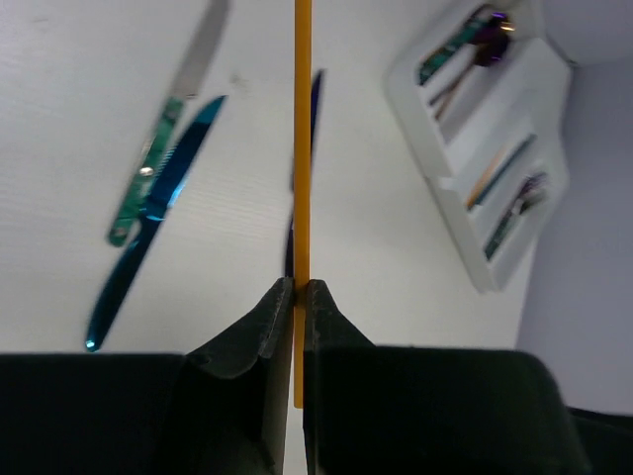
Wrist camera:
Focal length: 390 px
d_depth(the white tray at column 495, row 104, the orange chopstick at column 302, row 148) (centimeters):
42
